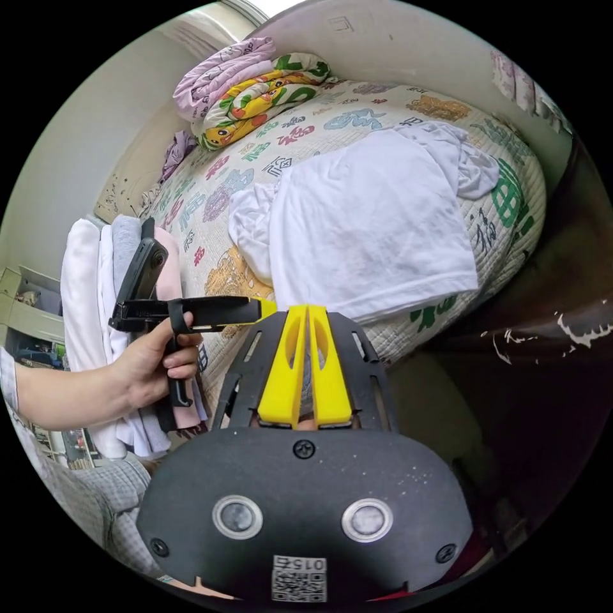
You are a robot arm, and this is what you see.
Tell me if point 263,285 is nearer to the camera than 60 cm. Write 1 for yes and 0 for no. 1
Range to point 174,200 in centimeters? 62.3 cm
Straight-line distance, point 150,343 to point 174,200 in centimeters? 85.6 cm
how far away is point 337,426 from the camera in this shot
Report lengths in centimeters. 5.9 cm
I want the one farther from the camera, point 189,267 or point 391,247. Point 189,267
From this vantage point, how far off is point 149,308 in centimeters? 15.5 cm
